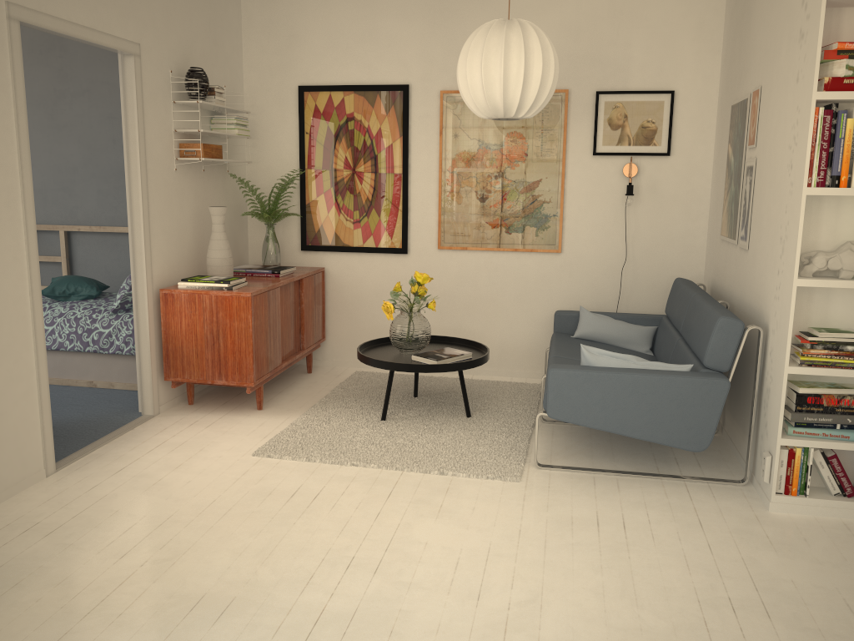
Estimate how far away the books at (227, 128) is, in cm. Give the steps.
Opposite edges: (210, 127), (248, 127)
Physical span ≈ 24.7 cm
Span in pixels = 248 − 210 = 38 px
Focal length ≈ 740 px
Distance = focal length × physical span / span in pixels = 740 × 24.7 / 38 = 481.0 cm
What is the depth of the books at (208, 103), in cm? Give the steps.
Opposite edges: (187, 102), (225, 103)
Physical span ≈ 23.0 cm
Span in pixels = √((225 − 187)² + (103 − 102)²) = 38 px
Distance = focal length × physical span / span in pixels = 740 × 23.0 / 38 = 447.9 cm
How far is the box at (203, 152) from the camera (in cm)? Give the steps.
Opposite edges: (178, 150), (222, 151)
Physical span ≈ 26.2 cm
Span in pixels = √((222 − 178)² + (151 − 150)²) = 44 px
Distance = focal length × physical span / span in pixels = 740 × 26.2 / 44 = 440.6 cm
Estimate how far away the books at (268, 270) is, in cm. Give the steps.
Opposite edges: (233, 270), (294, 270)
Physical span ≈ 39.9 cm
Span in pixels = 294 − 233 = 61 px
Distance = focal length × physical span / span in pixels = 740 × 39.9 / 61 = 484.0 cm
